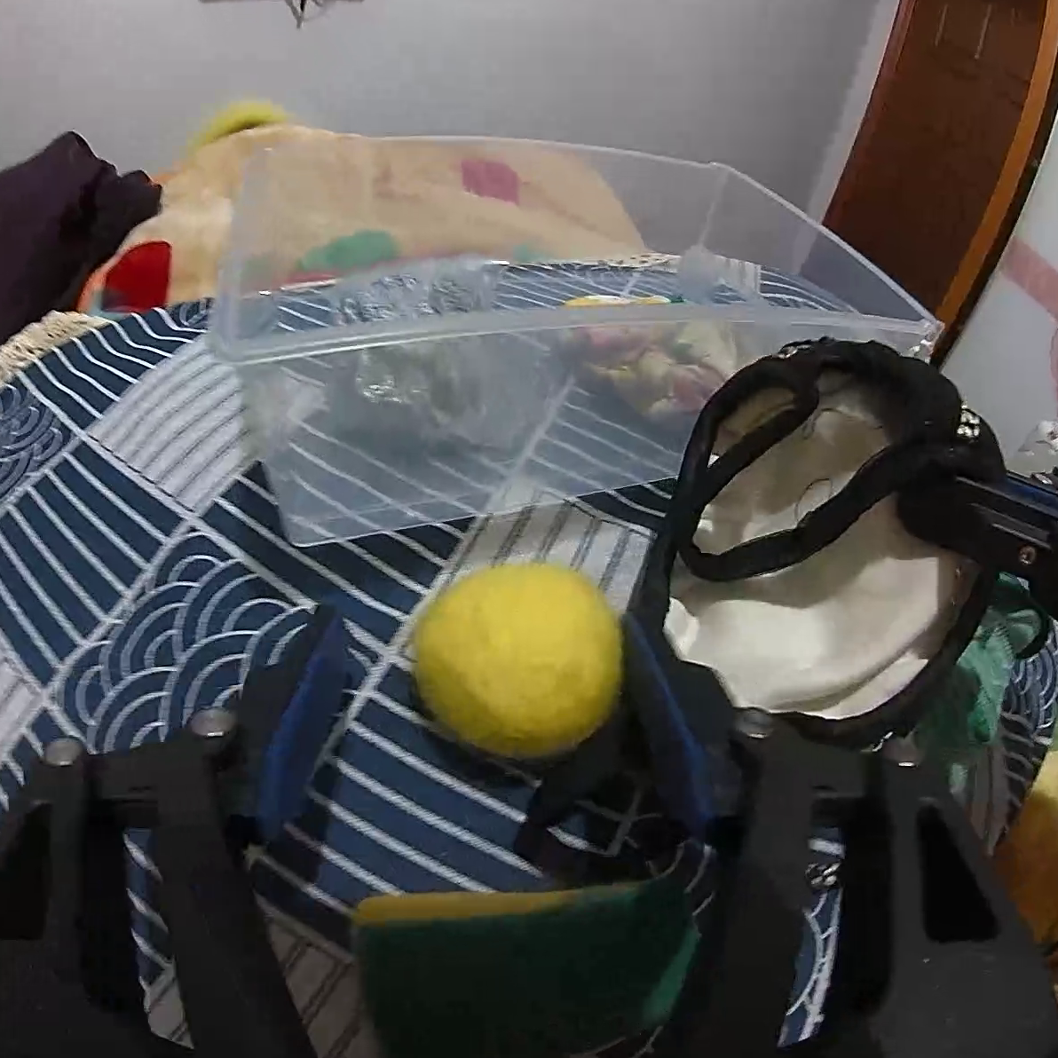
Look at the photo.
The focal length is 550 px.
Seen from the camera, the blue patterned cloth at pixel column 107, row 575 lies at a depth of 13 cm.
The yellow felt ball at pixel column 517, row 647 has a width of 4 cm.
